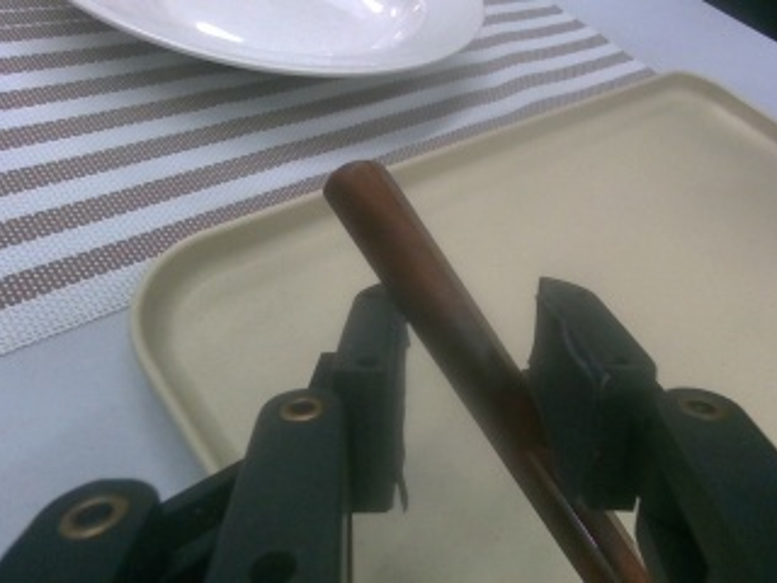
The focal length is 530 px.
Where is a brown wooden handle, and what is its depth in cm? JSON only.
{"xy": [367, 200], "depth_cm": 8.7}
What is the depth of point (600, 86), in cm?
33.3
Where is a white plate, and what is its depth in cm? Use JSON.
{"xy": [299, 37], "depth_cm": 27.1}
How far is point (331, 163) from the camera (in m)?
0.22
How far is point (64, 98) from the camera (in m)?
0.21
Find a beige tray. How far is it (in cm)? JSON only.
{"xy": [649, 197], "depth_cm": 26.2}
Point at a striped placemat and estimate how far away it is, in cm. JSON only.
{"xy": [95, 144], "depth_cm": 19.6}
